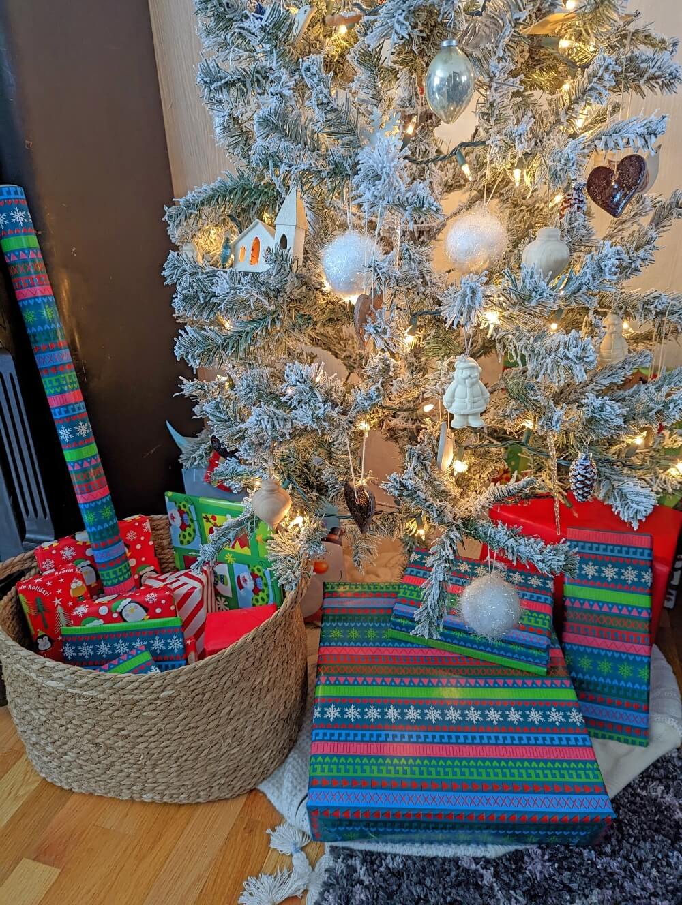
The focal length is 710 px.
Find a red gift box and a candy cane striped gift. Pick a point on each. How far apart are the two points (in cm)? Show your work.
Red gift box: pixel (602, 522), depth ~ 121.0 cm
Candy cane striped gift: pixel (189, 599), depth ~ 114.5 cm
Offset across the image ~ 70.0 cm
Depth offset = 121.0 - 114.5 = 6.5 cm
Distance = sqrt(offset across the image**2 + depth offset**2) = sqrt(70.0**2 + 6.5**2) = 70.3 cm
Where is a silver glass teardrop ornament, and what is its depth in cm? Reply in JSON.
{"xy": [449, 82], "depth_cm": 74.4}
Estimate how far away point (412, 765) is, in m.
0.929
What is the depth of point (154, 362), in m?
1.373
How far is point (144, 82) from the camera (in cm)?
126.9
